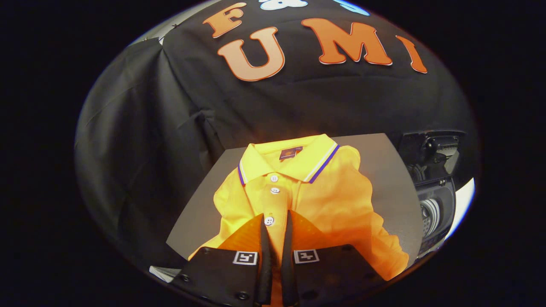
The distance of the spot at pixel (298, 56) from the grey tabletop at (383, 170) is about sixty centimetres.
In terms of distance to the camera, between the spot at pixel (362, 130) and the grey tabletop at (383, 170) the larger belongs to the spot at pixel (362, 130).
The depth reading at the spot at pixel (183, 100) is fifty-five centimetres.
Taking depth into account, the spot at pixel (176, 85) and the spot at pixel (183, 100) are thirteen centimetres apart.
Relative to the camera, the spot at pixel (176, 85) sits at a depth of forty-nine centimetres.
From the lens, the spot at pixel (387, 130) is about fifty-eight centimetres away.
